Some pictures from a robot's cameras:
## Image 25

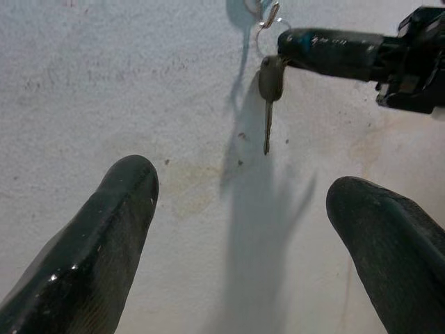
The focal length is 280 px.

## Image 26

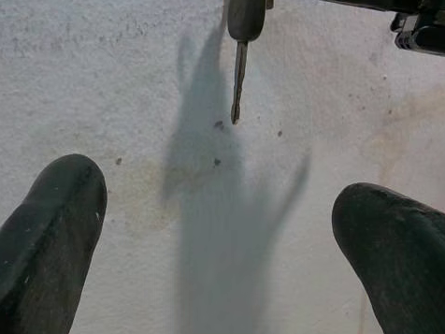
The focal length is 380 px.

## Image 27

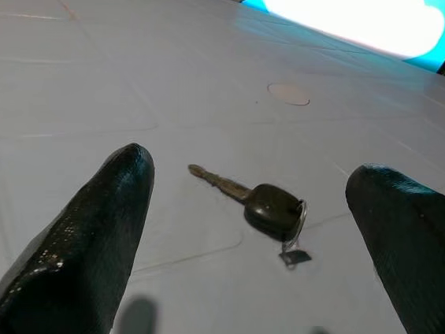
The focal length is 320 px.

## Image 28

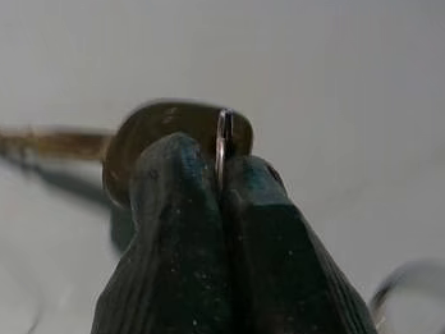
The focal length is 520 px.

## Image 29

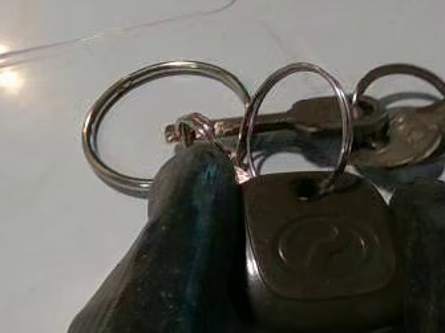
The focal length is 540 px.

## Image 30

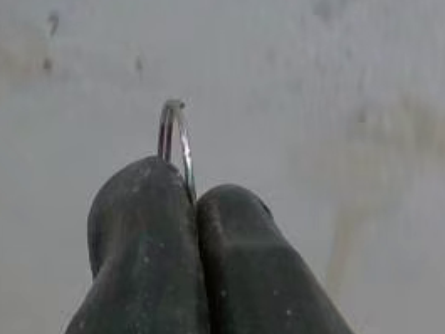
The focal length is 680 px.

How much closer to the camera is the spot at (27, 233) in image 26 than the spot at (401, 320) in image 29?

1.0 in.

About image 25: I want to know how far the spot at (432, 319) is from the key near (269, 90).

Approximately 7.5 in.

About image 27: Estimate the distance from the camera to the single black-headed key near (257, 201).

Approximately 7.3 in.

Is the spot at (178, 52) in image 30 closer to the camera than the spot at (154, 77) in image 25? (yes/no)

No.

